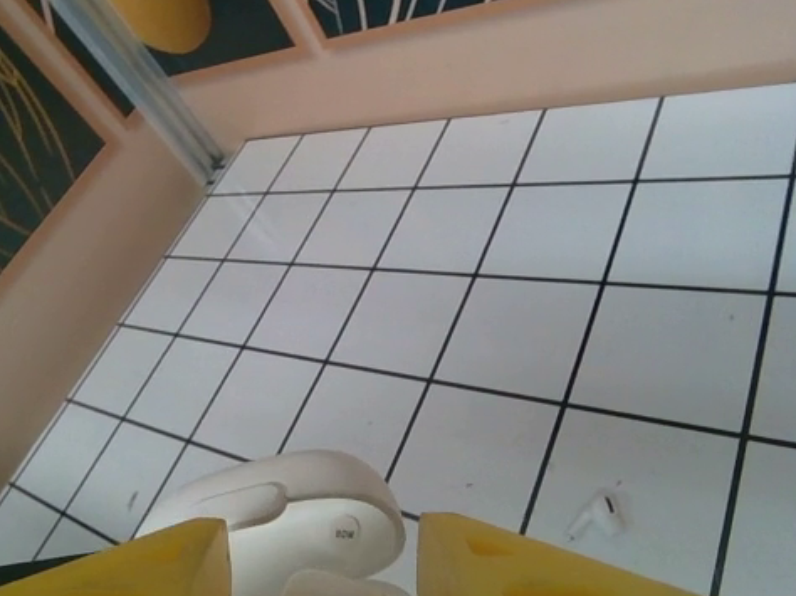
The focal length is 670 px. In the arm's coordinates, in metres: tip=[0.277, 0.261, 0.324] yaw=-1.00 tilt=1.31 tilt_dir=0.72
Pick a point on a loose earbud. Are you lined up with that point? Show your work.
Loose earbud: at (593, 519)
Spot straight below the gripper: below the image
Offset right in the image ≈ 0.013 m
Offset up in the image ≈ 0.144 m
Image right, in the arm's axes = (cos(yaw), sin(yaw)) = (cos(-1.00), sin(-1.00)) = (0.540, -0.841)
Image up, in the arm's axes = (-sin(yaw), cos(yaw)) = (0.841, 0.540)
Move = offset right * image right + offset up * image up = 0.013 * (0.540, -0.841) + 0.144 * (0.841, 0.540) = (0.128, 0.067) m
Target = tip + move = (0.277, 0.261) + (0.128, 0.067) = (0.405, 0.328) m
Distance to move = sqrt(0.128^2 + 0.067^2) = 0.144 m
Lined up (within 0.02 m)? 0.144 >= 0.02, so no
